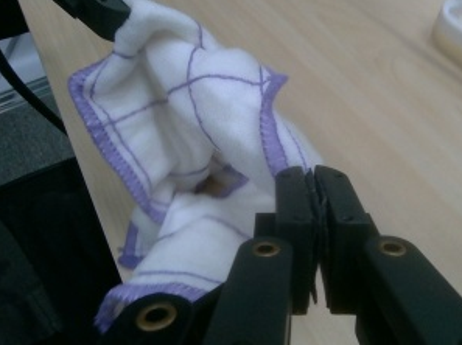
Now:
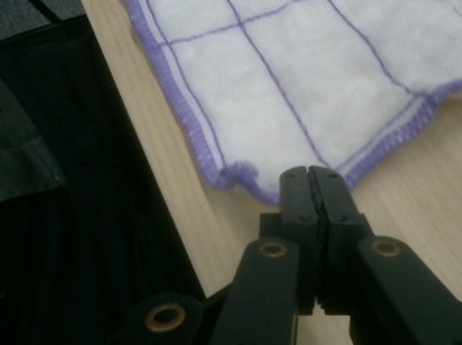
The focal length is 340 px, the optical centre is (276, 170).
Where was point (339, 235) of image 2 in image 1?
on the gripper
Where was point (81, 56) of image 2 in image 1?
[81, 206]
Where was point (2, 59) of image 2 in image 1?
[12, 213]
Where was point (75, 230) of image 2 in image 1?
out of view
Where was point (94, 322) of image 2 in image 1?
out of view
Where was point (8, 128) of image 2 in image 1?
[15, 282]
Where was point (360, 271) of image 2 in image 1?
on the gripper
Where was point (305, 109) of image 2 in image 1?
hidden
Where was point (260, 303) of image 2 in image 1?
on the gripper
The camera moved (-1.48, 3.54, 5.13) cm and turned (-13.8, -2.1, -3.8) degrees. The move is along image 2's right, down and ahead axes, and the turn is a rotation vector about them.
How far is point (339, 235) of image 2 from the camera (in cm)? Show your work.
Same point in image 1: it moves with the camera, so can't triangulate
Estimated depth: about 7.6 cm
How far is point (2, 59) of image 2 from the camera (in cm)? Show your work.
Same point in image 1: (12, 213)
Lens distortion: small
Without the rotation = (12, 213) rotated by (13.8, 2.1, 3.8) degrees = (31, 114)
Shift in y = 114 - 59 = 55 px
Pixels from centre = 114 - 170 = -56 px
Depth = (focal length * move down - pixels from centre * move ahead) / shift = (340 * 3.54 - (-56) * 5.13) / 55 = (1203.6 - (-287.28)) / 55 = 1490.88 / 55 = 27.1 cm
